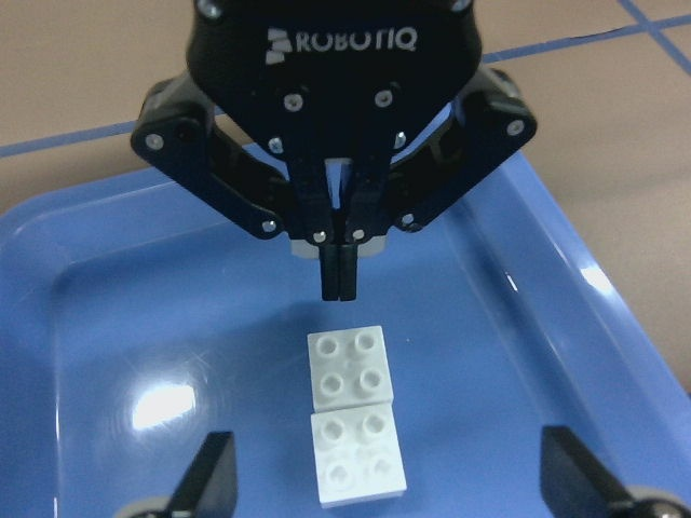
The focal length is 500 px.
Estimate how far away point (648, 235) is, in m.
0.27
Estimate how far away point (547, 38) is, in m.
0.36
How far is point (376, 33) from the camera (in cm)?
11.5
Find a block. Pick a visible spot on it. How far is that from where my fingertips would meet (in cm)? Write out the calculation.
Where the fingertips would meet: pixel (384, 439), depth ≈ 16.0 cm
Block: pixel (358, 463), depth ≈ 19.2 cm
Forward = object depth − fingertip depth = 19.2 − 16.0 = 3.2 cm
Right of the fingertips ≈ -0.7 cm
Down from the fingertips ≈ 2.0 cm
Total distance = √(forward² + right² + down²) = √(3.2² + (-0.7)² + 2.0²) = 3.8 cm
